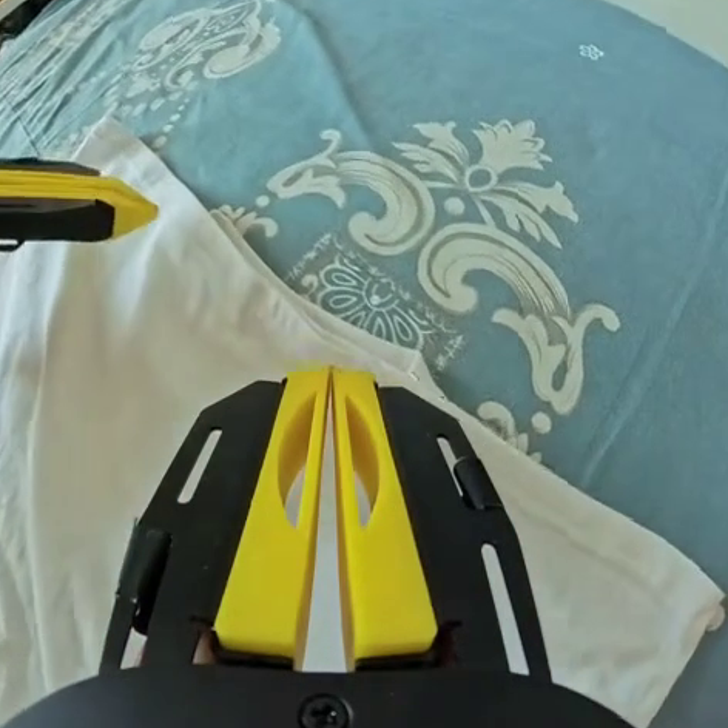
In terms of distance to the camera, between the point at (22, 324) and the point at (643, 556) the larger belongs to the point at (22, 324).
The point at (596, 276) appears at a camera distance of 247 millimetres.
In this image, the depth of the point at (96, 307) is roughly 281 millimetres.
